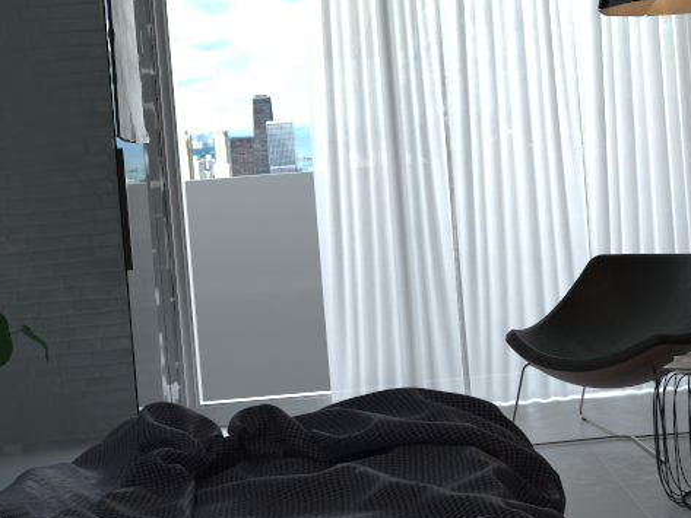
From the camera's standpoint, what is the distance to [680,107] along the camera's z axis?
5792 mm

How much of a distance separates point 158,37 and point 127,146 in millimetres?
1075

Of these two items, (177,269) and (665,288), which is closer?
(665,288)

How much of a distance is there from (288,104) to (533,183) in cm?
117

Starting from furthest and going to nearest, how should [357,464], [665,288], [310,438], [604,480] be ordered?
[665,288] → [604,480] → [310,438] → [357,464]

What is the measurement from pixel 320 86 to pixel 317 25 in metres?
0.27

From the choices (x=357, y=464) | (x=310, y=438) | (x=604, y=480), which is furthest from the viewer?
(x=604, y=480)

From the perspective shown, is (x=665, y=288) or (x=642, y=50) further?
(x=642, y=50)

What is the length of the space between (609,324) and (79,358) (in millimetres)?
2090

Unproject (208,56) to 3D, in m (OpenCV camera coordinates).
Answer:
(-0.62, -0.92, 5.87)

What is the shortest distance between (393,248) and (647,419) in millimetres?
1371

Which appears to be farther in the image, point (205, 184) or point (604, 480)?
point (205, 184)

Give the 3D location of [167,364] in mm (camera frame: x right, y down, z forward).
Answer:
(-746, 441, 5531)

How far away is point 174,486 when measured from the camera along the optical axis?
2.60 metres

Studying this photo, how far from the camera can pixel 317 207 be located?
5791 millimetres

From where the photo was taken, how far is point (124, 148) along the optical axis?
4825 mm

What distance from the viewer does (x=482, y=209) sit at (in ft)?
19.0

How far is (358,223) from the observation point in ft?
19.2

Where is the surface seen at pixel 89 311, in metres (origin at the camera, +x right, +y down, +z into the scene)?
(-0.91, 0.19, 4.69)

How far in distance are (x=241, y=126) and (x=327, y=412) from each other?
3.24 m

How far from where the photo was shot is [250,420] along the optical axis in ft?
9.26

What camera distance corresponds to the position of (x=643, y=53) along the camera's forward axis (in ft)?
19.0

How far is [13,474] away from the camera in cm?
474
